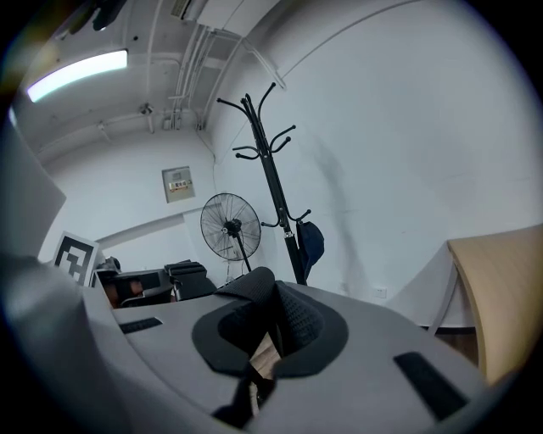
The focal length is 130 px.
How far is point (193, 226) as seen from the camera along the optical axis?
2.053m

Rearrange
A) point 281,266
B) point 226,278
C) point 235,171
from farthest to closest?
1. point 226,278
2. point 235,171
3. point 281,266

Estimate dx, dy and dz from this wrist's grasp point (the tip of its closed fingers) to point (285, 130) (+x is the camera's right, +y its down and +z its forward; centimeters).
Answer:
(8.0, -54.0, 53.4)

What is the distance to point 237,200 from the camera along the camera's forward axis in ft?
4.921

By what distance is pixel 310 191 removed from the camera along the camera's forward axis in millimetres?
956

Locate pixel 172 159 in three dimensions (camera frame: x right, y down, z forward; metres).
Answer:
(-1.852, -1.070, 1.912)

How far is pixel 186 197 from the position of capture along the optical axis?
2.014 meters

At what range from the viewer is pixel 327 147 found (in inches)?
29.96

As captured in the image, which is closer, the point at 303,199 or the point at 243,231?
the point at 303,199

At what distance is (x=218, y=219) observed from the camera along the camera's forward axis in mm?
1477

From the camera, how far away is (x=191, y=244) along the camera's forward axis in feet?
6.540

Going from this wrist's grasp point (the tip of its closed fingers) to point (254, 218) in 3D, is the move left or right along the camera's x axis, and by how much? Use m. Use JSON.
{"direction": "left", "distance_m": 0.209}

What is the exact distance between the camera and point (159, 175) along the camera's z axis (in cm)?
174.9

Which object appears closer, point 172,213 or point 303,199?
point 303,199

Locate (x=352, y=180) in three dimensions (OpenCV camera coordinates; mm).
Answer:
(498, -232, 707)

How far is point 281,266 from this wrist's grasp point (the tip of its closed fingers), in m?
1.512

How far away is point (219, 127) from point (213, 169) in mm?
823

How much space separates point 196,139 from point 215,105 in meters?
0.793

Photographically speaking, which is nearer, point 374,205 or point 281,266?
point 374,205

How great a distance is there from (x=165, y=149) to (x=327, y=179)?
2.782 meters

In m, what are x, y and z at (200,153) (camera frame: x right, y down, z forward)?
(-1.451, -1.303, 2.240)

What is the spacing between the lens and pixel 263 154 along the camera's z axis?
57.7 centimetres

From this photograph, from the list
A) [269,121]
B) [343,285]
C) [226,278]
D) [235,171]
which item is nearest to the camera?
[343,285]

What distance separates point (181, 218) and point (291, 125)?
214.7 cm

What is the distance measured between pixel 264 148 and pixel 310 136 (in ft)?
1.599

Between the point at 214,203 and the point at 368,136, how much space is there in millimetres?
1558

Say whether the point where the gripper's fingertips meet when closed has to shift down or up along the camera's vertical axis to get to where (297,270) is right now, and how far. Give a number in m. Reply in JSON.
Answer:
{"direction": "down", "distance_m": 0.211}
